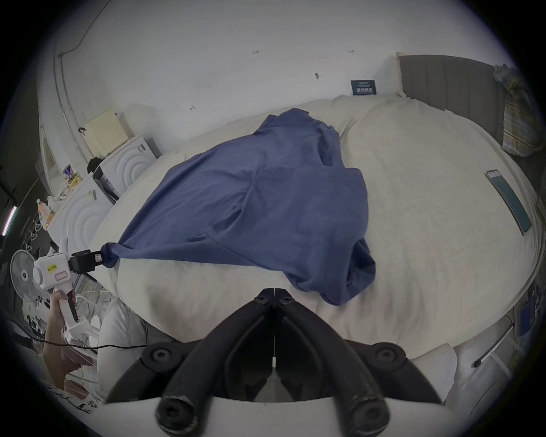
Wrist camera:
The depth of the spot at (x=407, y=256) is 12.5 cm.
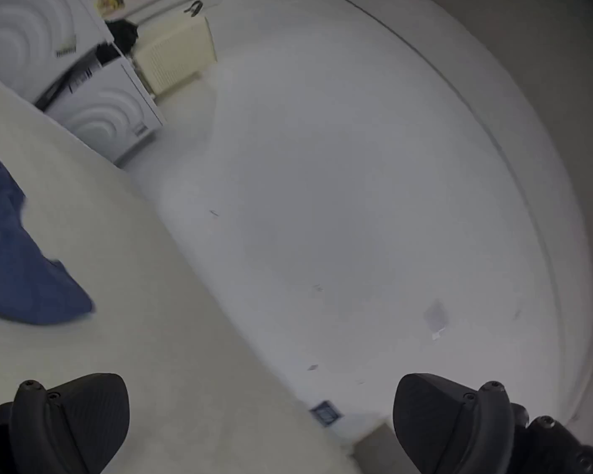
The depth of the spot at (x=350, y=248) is 126.8 cm.
